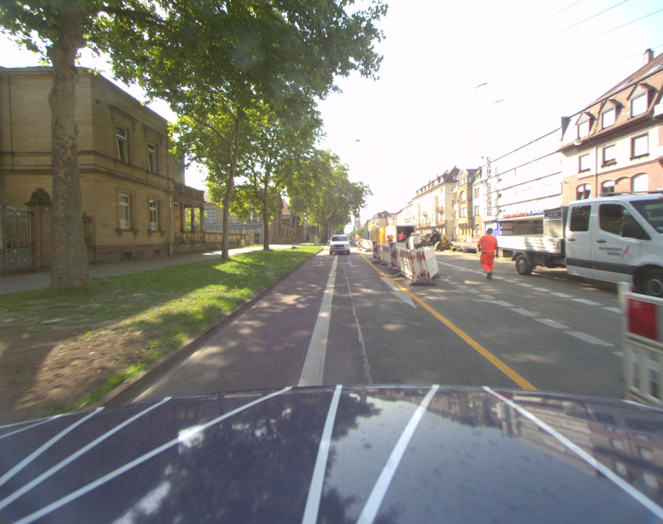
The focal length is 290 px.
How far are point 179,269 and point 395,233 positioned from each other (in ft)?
74.8

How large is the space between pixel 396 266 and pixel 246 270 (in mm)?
6766

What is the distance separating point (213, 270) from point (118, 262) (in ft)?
22.8

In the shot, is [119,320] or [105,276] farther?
[105,276]

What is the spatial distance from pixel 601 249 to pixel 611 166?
3266 centimetres

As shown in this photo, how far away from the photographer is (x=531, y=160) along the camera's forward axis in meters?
39.6

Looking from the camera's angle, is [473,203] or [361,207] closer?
[473,203]

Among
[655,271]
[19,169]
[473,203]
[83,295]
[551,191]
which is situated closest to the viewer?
[655,271]

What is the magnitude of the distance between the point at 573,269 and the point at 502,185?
4795cm

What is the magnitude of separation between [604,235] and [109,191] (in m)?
20.3

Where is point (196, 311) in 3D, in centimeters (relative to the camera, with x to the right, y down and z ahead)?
(-293, 105, 639)

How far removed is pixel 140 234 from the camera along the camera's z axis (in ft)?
58.0

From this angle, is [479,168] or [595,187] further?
[479,168]

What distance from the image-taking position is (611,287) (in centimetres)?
625

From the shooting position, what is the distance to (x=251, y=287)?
29.6 feet

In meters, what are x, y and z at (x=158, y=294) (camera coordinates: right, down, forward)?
(-4.64, 0.86, 7.87)

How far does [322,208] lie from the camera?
205ft

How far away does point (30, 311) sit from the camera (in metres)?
6.04

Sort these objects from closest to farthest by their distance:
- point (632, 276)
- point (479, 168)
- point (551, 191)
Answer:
point (632, 276) → point (551, 191) → point (479, 168)

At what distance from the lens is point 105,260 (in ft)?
49.7

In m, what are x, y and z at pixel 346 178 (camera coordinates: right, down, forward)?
(3.40, -19.51, 64.91)

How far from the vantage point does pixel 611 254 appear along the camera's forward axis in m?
6.13

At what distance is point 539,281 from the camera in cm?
898
